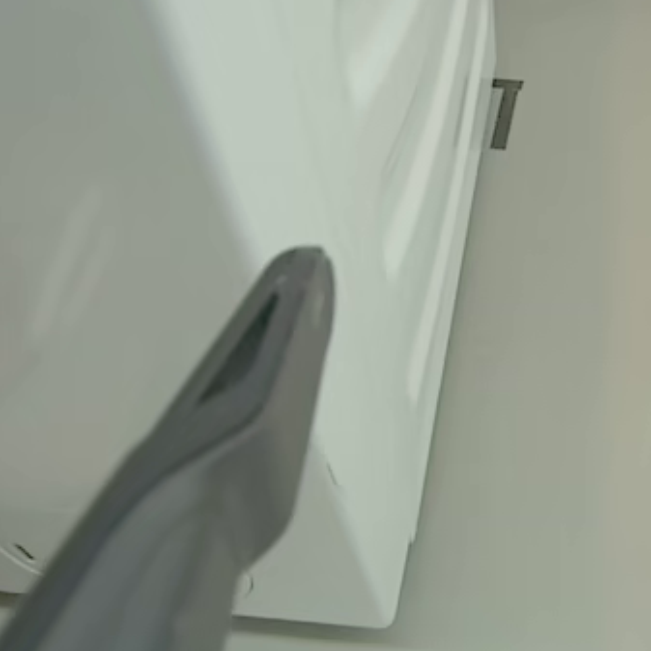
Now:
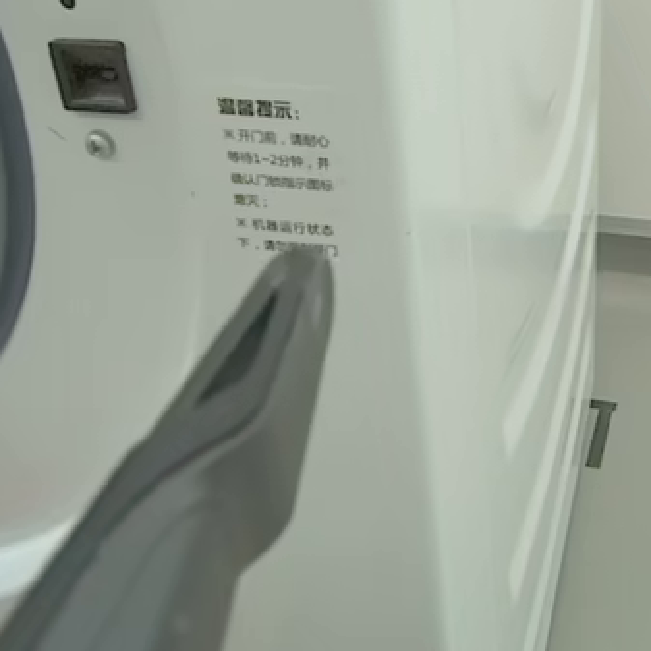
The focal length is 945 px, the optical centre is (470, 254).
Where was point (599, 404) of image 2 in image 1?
[504, 83]
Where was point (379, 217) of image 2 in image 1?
out of view
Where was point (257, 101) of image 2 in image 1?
out of view
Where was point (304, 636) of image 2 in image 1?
[94, 339]
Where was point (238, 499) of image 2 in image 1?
on the gripper
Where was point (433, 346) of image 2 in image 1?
out of view
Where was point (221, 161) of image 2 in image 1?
out of view
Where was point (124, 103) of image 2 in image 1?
out of view
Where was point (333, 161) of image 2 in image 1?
out of view
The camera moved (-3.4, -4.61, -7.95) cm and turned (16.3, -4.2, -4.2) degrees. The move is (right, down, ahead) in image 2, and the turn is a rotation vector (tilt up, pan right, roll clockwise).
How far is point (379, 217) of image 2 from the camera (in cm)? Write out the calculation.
In image 1: out of view, so can't triangulate
Depth: about 25.2 cm
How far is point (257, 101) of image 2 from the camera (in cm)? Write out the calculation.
In image 1: out of view, so can't triangulate
Depth: about 24.1 cm
